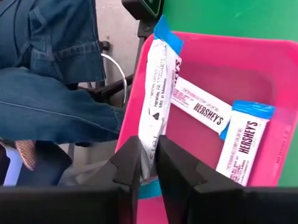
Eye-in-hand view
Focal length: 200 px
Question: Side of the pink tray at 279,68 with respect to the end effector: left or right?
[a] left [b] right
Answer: [b] right

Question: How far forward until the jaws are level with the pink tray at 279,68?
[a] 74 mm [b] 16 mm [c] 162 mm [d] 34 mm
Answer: [a] 74 mm

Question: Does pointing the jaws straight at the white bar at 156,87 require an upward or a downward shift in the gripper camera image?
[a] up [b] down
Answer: [a] up

